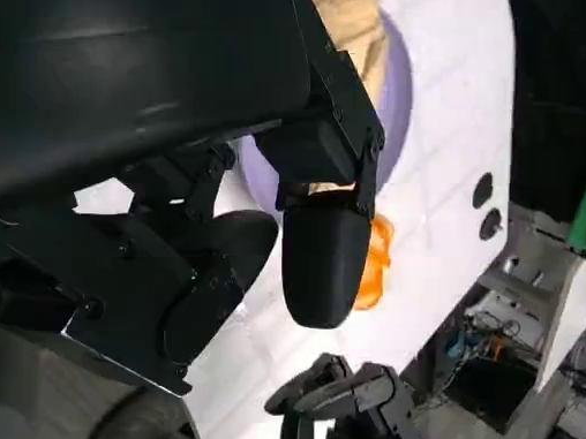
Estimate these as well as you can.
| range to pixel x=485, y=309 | 264 centimeters |
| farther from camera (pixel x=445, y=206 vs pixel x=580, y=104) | Pixel x=580, y=104 |
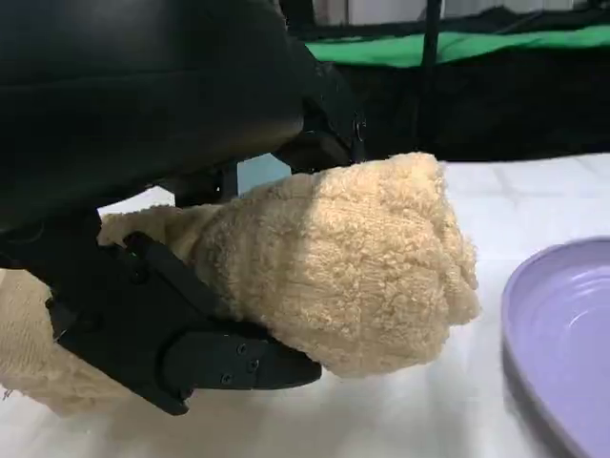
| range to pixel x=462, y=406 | 17 centimeters |
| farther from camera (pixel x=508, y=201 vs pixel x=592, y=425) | Pixel x=508, y=201 |
